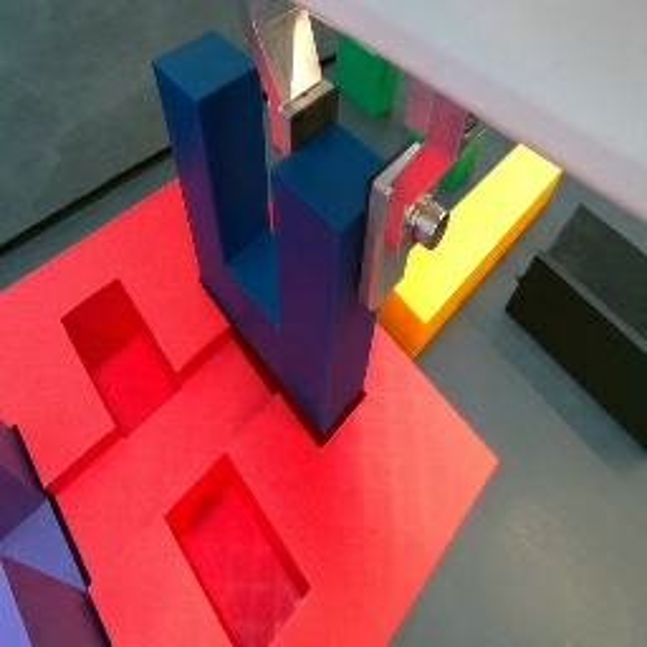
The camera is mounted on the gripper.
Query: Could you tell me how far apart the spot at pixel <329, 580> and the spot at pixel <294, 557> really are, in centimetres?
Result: 1.7 cm
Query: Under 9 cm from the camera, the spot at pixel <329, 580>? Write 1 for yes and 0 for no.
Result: 0
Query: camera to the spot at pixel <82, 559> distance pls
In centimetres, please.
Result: 18.3 cm
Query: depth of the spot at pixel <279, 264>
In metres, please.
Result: 0.155 m
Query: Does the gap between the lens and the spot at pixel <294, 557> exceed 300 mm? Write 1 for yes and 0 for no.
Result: 0
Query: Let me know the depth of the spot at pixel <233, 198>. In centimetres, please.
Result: 18.5 cm
